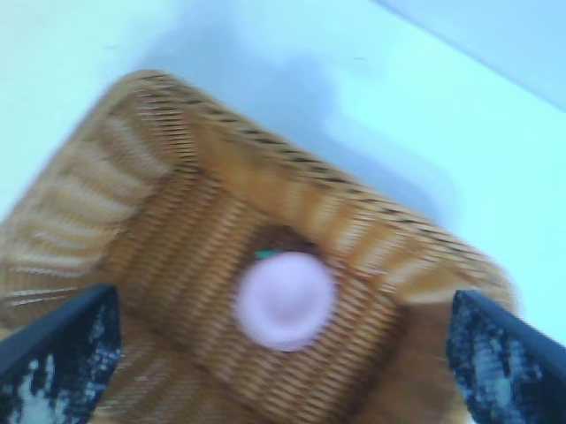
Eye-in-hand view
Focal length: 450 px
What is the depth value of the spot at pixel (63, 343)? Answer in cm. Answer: 9.2 centimetres
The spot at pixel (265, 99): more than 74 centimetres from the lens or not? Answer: Nope
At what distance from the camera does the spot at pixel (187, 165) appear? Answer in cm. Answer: 34.6 centimetres
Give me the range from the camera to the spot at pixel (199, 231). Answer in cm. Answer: 33.5 centimetres
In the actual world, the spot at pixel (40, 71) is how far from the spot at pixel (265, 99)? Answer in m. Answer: 0.182 metres
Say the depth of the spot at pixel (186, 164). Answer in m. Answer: 0.346 metres
